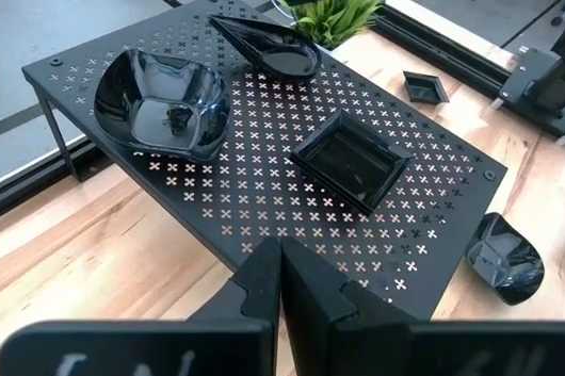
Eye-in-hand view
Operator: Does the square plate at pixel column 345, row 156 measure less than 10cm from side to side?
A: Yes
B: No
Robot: A: Yes
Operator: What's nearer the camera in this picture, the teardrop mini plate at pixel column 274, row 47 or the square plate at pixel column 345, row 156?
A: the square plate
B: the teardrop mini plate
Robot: A: the square plate
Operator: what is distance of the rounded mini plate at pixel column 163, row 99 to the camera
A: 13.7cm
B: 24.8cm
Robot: B: 24.8cm
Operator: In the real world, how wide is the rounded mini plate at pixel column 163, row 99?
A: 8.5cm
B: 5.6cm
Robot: A: 8.5cm
